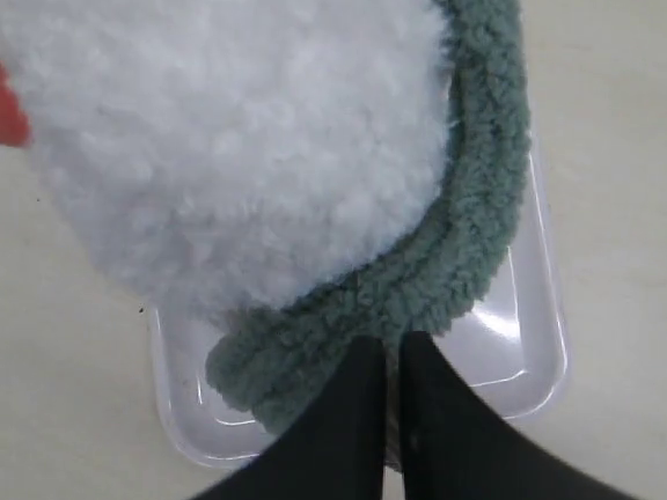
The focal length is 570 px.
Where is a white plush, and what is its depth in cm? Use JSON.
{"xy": [237, 144], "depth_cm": 10.1}
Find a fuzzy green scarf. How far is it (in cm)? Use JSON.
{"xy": [271, 365], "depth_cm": 13.9}
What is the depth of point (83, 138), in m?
0.102
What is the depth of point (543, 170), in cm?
29.3
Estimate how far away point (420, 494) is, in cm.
8.3
